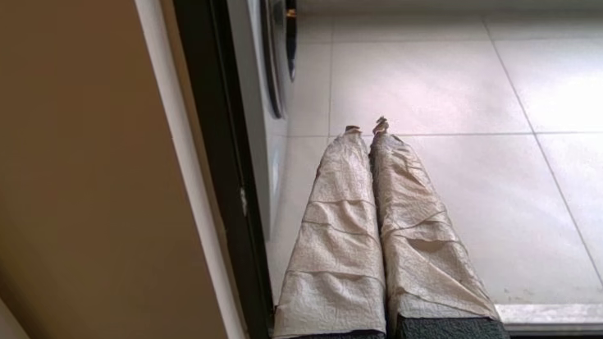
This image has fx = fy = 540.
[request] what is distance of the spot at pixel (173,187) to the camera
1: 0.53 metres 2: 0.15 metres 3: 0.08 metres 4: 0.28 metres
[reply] 1
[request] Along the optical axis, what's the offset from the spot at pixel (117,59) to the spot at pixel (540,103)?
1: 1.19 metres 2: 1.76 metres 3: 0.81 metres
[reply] 1
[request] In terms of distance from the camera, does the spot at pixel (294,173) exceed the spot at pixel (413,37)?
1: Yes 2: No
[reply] 2
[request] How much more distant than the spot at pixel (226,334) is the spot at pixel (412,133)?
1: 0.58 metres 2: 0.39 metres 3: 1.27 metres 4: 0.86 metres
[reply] 4
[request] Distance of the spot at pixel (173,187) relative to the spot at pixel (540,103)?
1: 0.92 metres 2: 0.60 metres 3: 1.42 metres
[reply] 3
